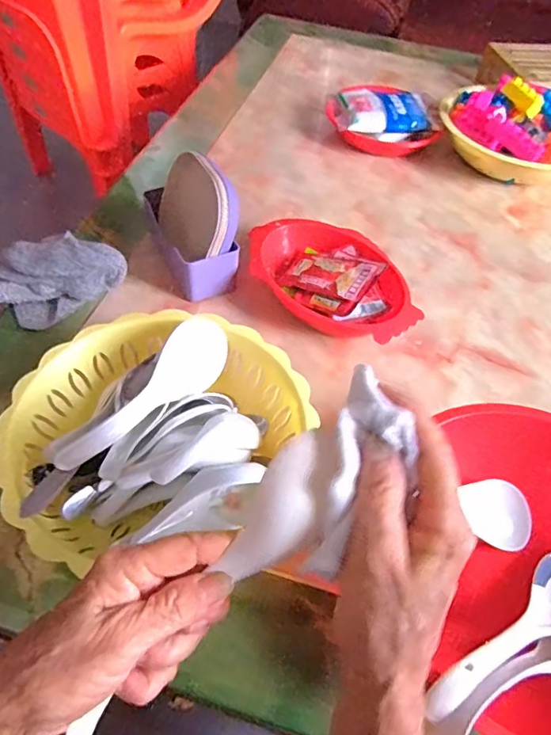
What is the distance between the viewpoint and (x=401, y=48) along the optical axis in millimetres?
1133

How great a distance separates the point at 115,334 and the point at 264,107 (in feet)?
1.981

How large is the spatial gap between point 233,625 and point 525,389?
0.379 metres

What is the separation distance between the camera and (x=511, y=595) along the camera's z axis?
1.323 feet

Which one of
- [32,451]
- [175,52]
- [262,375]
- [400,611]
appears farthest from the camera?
[175,52]

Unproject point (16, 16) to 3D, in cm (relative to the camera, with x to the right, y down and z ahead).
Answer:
(-56.9, -77.0, 114.4)

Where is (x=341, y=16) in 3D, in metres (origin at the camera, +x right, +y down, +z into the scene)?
(0.188, -1.000, 1.485)

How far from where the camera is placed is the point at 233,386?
50.6 centimetres

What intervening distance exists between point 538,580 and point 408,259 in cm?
41.0

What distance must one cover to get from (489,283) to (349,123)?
34.3cm

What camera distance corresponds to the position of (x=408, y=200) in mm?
768

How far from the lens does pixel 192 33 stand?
122.6 cm

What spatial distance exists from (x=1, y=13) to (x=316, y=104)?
2.557 feet

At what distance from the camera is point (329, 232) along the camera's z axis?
634 millimetres

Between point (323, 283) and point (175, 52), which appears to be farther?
point (175, 52)

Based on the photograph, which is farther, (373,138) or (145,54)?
(145,54)

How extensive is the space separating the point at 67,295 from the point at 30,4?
102.5 cm

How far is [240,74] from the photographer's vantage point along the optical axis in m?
1.025

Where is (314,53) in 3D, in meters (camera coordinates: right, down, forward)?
(0.082, -0.655, 1.088)

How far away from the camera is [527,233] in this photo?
73.7 centimetres

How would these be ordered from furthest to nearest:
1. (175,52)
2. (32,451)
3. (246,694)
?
(175,52) > (32,451) > (246,694)

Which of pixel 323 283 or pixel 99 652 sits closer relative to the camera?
pixel 99 652

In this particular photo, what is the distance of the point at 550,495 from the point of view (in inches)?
16.21
